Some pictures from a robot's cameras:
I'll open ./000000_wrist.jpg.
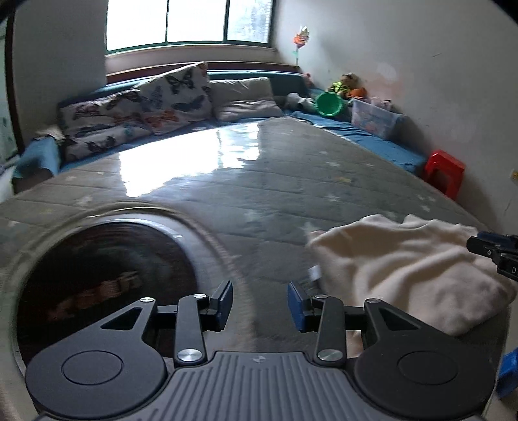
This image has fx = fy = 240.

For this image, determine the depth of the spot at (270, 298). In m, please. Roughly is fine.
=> The spot at (270, 298) appears at a camera distance of 0.21 m.
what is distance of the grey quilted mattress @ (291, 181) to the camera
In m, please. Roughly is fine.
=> The distance between the lens and the grey quilted mattress @ (291, 181) is 0.37 m.
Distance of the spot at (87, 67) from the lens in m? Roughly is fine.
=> Relative to the camera, the spot at (87, 67) sits at a depth of 1.12 m.
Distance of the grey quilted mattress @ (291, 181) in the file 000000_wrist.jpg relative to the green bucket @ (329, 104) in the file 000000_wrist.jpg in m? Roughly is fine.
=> Straight-line distance, the green bucket @ (329, 104) in the file 000000_wrist.jpg to the grey quilted mattress @ (291, 181) in the file 000000_wrist.jpg: 1.98 m.
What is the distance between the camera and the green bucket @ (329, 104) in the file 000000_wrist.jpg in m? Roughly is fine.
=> The green bucket @ (329, 104) in the file 000000_wrist.jpg is at a depth of 1.93 m.
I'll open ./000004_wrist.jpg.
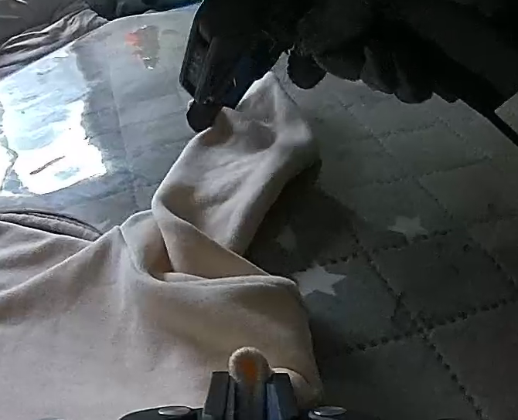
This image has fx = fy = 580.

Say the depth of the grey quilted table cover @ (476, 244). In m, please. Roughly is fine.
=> Looking through the camera, the grey quilted table cover @ (476, 244) is about 0.27 m away.
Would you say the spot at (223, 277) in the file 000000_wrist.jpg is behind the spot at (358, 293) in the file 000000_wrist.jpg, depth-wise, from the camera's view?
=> yep
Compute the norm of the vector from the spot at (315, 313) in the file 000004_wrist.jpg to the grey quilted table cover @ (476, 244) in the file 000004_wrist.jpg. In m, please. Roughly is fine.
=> The vector from the spot at (315, 313) in the file 000004_wrist.jpg to the grey quilted table cover @ (476, 244) in the file 000004_wrist.jpg has a length of 0.09 m.
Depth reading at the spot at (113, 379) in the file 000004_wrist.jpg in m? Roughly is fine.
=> Relative to the camera, the spot at (113, 379) in the file 000004_wrist.jpg sits at a depth of 0.22 m.
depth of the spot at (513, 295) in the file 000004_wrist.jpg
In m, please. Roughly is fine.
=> The spot at (513, 295) in the file 000004_wrist.jpg is at a depth of 0.24 m.
